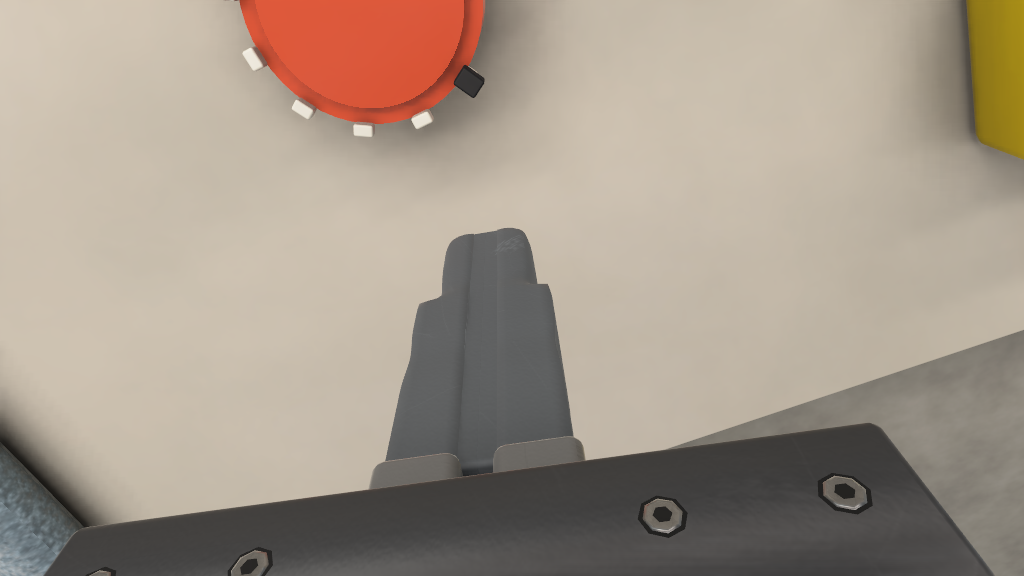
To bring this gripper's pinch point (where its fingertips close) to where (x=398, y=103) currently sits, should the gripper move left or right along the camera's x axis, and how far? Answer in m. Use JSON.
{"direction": "left", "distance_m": 0.042}

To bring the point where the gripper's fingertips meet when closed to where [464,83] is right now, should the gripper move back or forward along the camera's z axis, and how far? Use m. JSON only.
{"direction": "forward", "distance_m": 0.075}

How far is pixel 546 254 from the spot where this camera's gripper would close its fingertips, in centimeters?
17.4

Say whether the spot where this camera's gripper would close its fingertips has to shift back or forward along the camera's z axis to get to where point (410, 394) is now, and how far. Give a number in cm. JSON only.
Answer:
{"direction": "back", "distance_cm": 5.7}

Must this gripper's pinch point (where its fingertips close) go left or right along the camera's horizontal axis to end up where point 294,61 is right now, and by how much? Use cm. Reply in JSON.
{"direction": "left", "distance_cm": 8.1}

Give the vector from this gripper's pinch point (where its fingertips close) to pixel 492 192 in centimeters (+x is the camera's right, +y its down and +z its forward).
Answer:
(-0.6, -4.8, 15.4)

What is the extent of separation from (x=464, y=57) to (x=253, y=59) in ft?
0.267

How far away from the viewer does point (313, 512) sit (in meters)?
0.067

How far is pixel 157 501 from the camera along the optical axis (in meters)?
0.415

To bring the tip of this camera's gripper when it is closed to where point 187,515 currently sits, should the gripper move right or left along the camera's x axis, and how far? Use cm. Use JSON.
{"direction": "left", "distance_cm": 3.4}

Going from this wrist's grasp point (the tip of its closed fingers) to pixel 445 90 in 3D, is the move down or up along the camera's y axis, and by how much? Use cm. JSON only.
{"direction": "up", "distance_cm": 7.8}

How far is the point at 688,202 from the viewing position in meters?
0.312

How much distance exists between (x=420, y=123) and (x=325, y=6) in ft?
0.177

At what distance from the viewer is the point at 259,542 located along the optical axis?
0.064 metres

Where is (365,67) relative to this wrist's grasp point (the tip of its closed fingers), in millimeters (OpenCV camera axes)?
(-53, -84, 77)

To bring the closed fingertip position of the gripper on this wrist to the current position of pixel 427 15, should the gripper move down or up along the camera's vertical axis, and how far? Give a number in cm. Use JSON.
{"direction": "up", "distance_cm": 10.1}

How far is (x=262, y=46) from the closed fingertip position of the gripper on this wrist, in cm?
15.1

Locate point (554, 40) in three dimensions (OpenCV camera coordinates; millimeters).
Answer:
(20, -115, 272)

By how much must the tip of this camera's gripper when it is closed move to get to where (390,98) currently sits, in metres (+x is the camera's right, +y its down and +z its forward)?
(-0.045, -0.074, 0.083)

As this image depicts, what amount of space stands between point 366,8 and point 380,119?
0.138 ft
